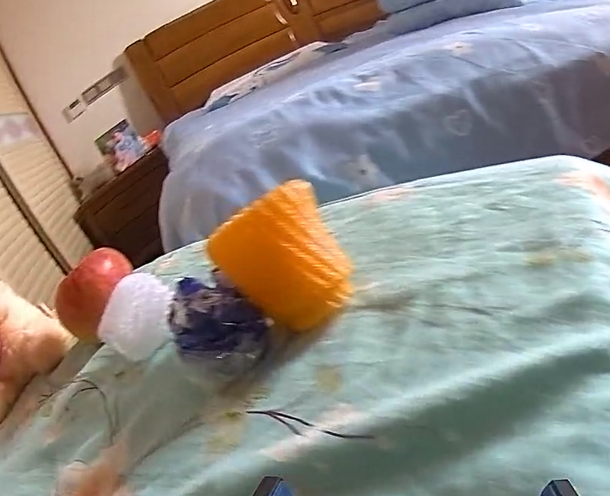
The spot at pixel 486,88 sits 57 cm from the camera.
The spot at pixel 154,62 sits 227 cm from the camera.
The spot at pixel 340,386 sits 21 cm from the camera.
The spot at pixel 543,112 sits 59 cm from the camera.
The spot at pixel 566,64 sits 59 cm from the camera.
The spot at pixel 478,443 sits 15 cm from the camera.
